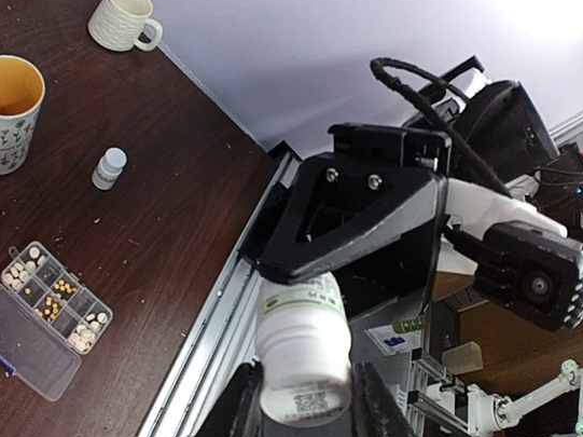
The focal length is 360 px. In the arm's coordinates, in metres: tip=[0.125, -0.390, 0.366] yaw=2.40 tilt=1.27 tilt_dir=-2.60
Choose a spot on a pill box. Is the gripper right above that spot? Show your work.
Pill box: at (37, 319)
Going straight down, the gripper lands at: (305, 380)
Offset right in the image: about -0.071 m
Offset up in the image: about 0.076 m
Image right, in the arm's axes = (cos(yaw), sin(yaw)) = (cos(2.40), sin(2.40)) = (-0.737, 0.675)
Image up, in the arm's axes = (-sin(yaw), cos(yaw)) = (-0.675, -0.737)
Move = offset right * image right + offset up * image up = -0.071 * (-0.737, 0.675) + 0.076 * (-0.675, -0.737) = (0.001, -0.104) m
Target = tip + move = (0.125, -0.390) + (0.001, -0.104) = (0.126, -0.494) m
Length of the move = sqrt(0.001^2 + (-0.104)^2) = 0.104 m
Lined up (within 0.02 m)? 0.104 >= 0.02, so no
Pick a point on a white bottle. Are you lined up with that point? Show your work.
White bottle: at (303, 333)
Going straight down, the gripper lands at: (305, 380)
Offset right in the image: about -0.007 m
Offset up in the image: about 0.012 m
Image right, in the arm's axes = (cos(yaw), sin(yaw)) = (cos(2.40), sin(2.40)) = (-0.737, 0.675)
Image up, in the arm's axes = (-sin(yaw), cos(yaw)) = (-0.675, -0.737)
Move = offset right * image right + offset up * image up = -0.007 * (-0.737, 0.675) + 0.012 * (-0.675, -0.737) = (-0.003, -0.014) m
Target = tip + move = (0.125, -0.390) + (-0.003, -0.014) = (0.122, -0.404) m
Length of the move = sqrt((-0.003)^2 + (-0.014)^2) = 0.014 m
Lined up (within 0.02 m)? 0.014 < 0.02, so yes
